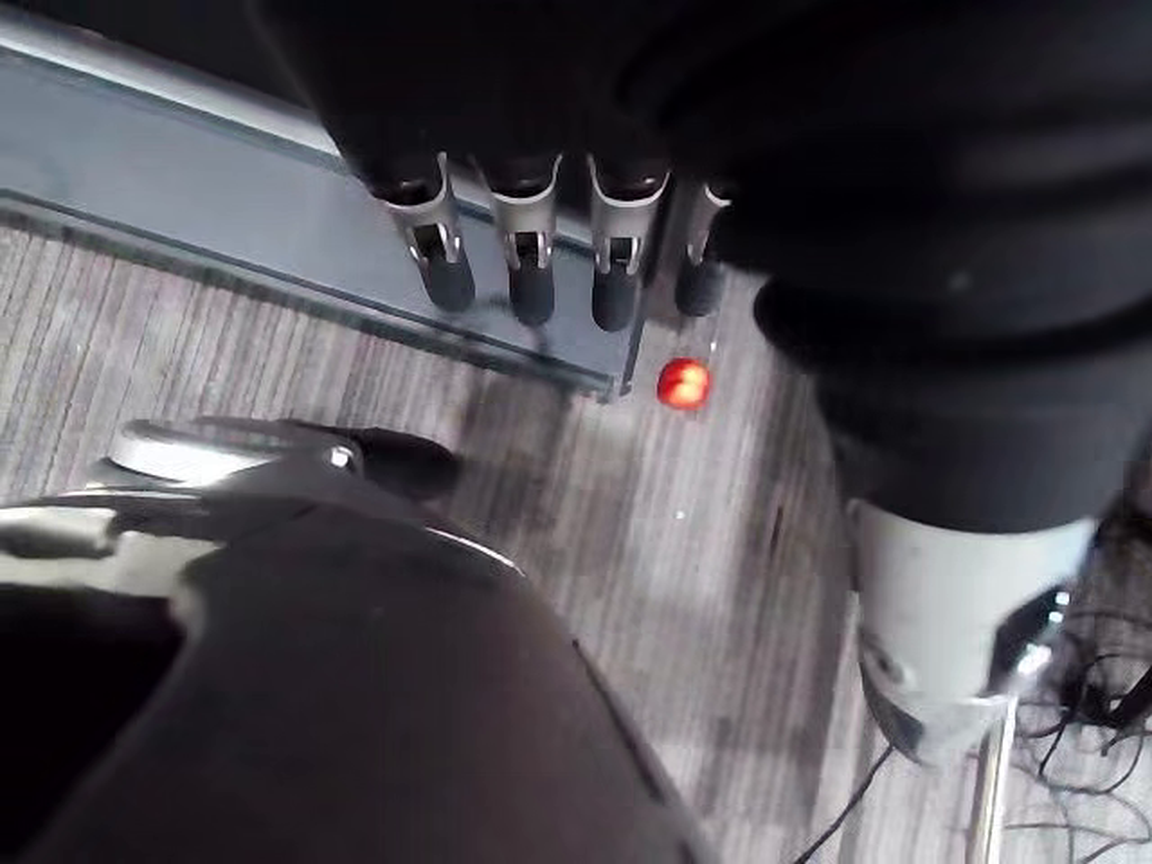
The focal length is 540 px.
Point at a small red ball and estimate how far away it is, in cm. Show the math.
Location: (681, 384)
Edge pixels: (657, 383), (710, 383)
Span in pixels = 710 - 657 = 53 px
Real span ≈ 5.2 cm
Depth = focal length · real span / span in pixels = 540 · 5.2 / 53 = 53.0 cm
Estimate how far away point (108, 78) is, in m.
0.352
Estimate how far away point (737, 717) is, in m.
0.595
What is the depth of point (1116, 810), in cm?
67.8
